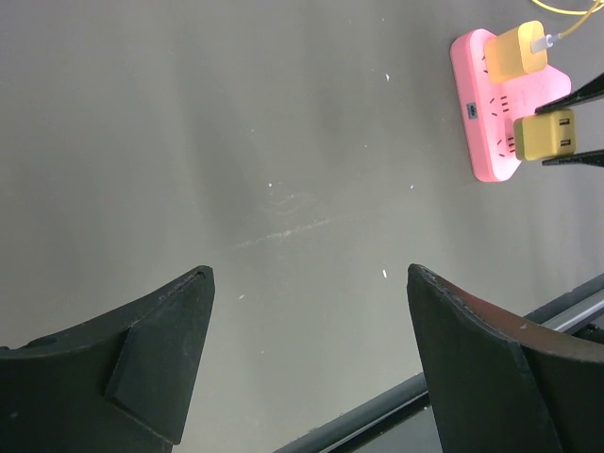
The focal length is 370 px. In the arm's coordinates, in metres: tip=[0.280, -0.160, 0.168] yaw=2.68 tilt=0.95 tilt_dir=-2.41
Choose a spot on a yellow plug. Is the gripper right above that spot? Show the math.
Yellow plug: at (544, 136)
Where the gripper would land: (223, 249)
Error right in the image ~ 0.262 m
Error up in the image ~ 0.095 m
Image right, in the arm's axes = (cos(yaw), sin(yaw)) = (cos(2.68), sin(2.68)) = (-0.895, 0.445)
Image up, in the arm's axes = (-sin(yaw), cos(yaw)) = (-0.445, -0.895)
Move = error right * image right + error up * image up = 0.262 * (-0.895, 0.445) + 0.095 * (-0.445, -0.895) = (-0.277, 0.032) m
Goal = tip + move = (0.280, -0.160) + (-0.277, 0.032) = (0.003, -0.128) m
Length of the move = sqrt((-0.277)**2 + 0.032**2) = 0.279 m
Lined up (within 0.02 m)? 0.279 >= 0.02, so no
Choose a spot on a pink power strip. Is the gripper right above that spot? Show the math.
Pink power strip: at (492, 108)
Where the gripper would land: (223, 249)
Error right in the image ~ 0.256 m
Error up in the image ~ 0.132 m
Image right, in the arm's axes = (cos(yaw), sin(yaw)) = (cos(2.68), sin(2.68)) = (-0.895, 0.445)
Image up, in the arm's axes = (-sin(yaw), cos(yaw)) = (-0.445, -0.895)
Move = error right * image right + error up * image up = 0.256 * (-0.895, 0.445) + 0.132 * (-0.445, -0.895) = (-0.288, -0.004) m
Goal = tip + move = (0.280, -0.160) + (-0.288, -0.004) = (-0.008, -0.164) m
Length of the move = sqrt((-0.288)**2 + (-0.004)**2) = 0.288 m
Lined up (within 0.02 m)? 0.288 >= 0.02, so no
